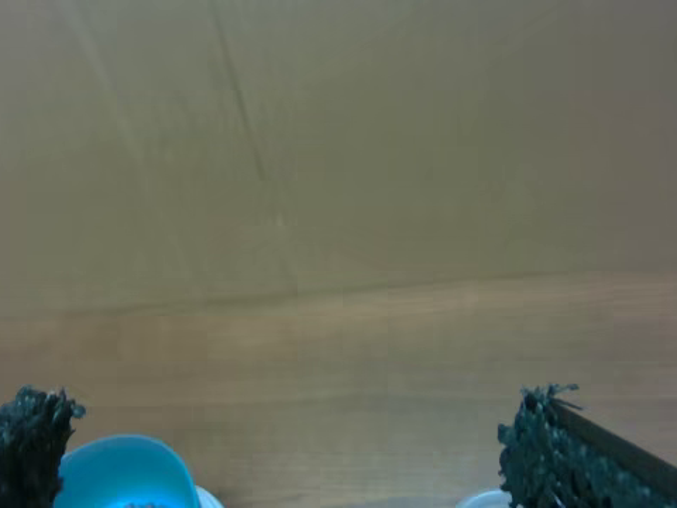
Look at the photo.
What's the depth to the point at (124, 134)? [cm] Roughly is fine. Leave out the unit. 47
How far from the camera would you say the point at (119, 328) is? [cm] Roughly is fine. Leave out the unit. 62
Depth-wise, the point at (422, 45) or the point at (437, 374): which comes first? point at (422, 45)
